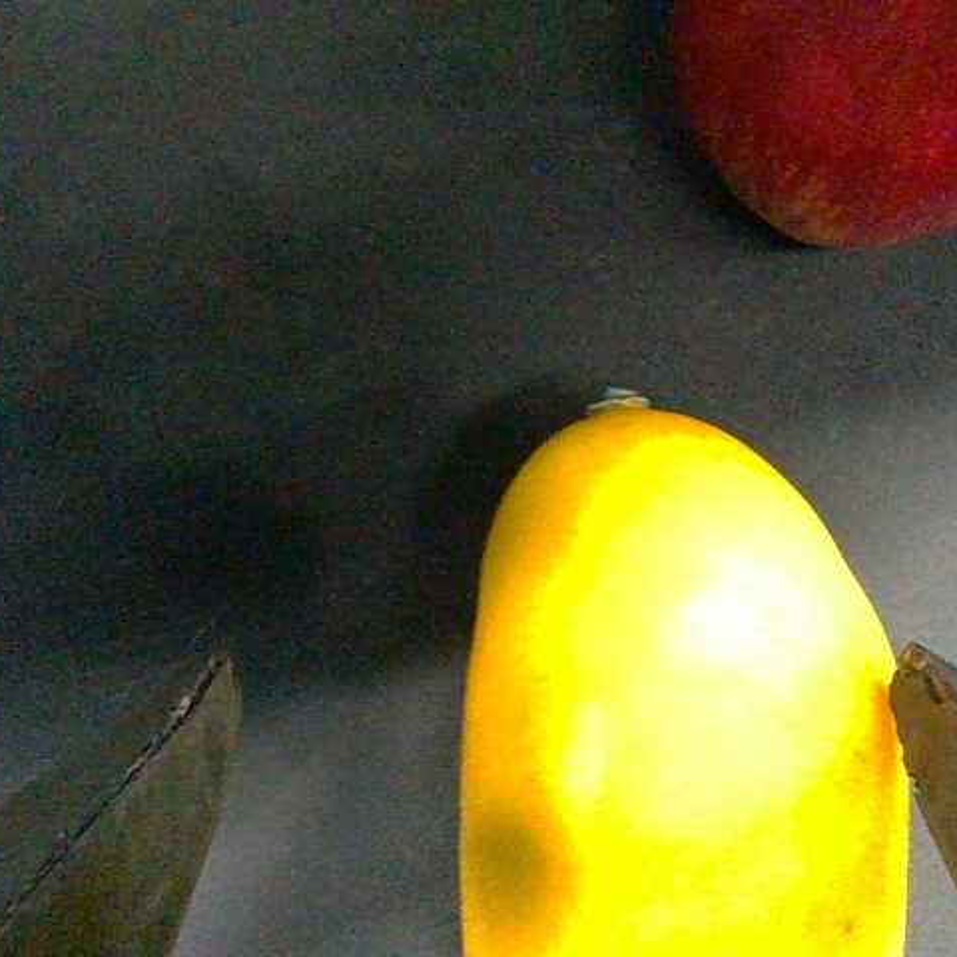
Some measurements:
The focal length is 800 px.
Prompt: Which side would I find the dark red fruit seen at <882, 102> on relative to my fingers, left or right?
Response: Right for the dark red fruit seen at <882, 102>.

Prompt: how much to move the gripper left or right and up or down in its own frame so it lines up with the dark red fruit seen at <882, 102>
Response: The sideways and vertical offset from the gripper's axis to the dark red fruit seen at <882, 102> is 4.6 cm to the right and 6.2 cm up.

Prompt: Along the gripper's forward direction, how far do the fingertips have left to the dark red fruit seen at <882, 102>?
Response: Approximately 4.3 cm.

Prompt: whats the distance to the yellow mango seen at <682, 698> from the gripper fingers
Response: Around 1.9 cm to the yellow mango seen at <682, 698>.

